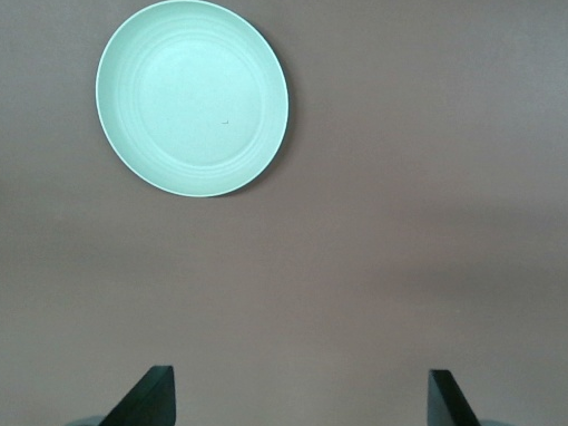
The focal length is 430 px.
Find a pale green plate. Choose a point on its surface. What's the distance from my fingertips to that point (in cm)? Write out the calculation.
Where the fingertips would meet: at (305, 377), depth ≈ 16.4 cm
Pale green plate: at (193, 95), depth ≈ 52.4 cm
Forward = object depth - fingertip depth = 52.4 - 16.4 = 36.0 cm
Right of the fingertips ≈ -16.0 cm
Down from the fingertips ≈ -21.2 cm
Distance = √(forward² + right² + down²) = √(36.0² + (-16.0)² + (-21.2)²) = 44.7 cm
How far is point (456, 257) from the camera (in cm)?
56.7
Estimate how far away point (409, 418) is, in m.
0.621
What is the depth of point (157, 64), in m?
0.514
